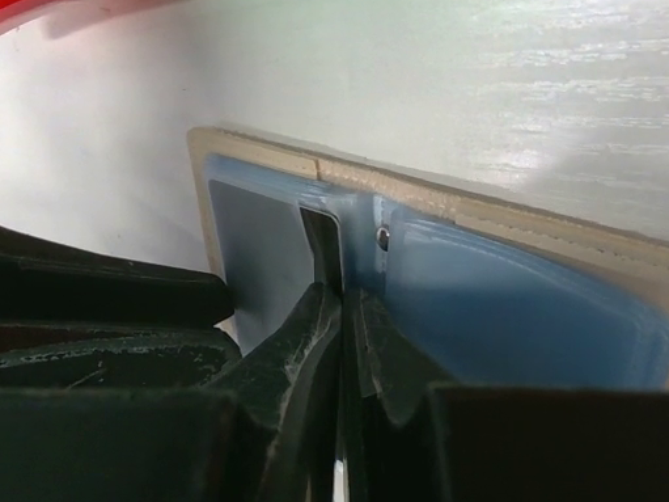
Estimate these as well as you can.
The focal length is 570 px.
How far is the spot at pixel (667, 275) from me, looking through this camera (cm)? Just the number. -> 10.1
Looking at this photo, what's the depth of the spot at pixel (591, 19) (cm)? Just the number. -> 9.6
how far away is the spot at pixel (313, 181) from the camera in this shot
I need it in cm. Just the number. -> 15.6
